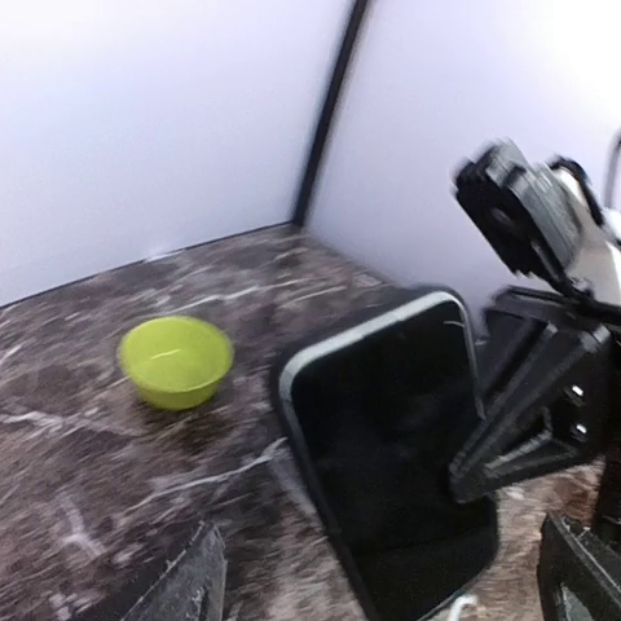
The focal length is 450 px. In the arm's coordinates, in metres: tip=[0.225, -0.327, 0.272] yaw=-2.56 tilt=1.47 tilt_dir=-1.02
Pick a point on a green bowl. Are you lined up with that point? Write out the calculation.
Green bowl: pixel (177, 359)
Where the gripper would land if it went straight down: below the picture
Offset right in the picture: about -0.158 m
Offset up in the picture: about 0.315 m
Picture right, in the arm's axes = (cos(yaw), sin(yaw)) = (cos(-2.56), sin(-2.56)) = (-0.836, -0.549)
Picture up, in the arm's axes = (-sin(yaw), cos(yaw)) = (0.549, -0.836)
Move = offset right * picture right + offset up * picture up = -0.158 * (-0.836, -0.549) + 0.315 * (0.549, -0.836) = (0.305, -0.177) m
New position = tip + move = (0.225, -0.327) + (0.305, -0.177) = (0.530, -0.504) m
Length of the move = sqrt(0.305^2 + (-0.177)^2) = 0.353 m
Lined up (within 0.02 m)? 0.353 >= 0.02, so no
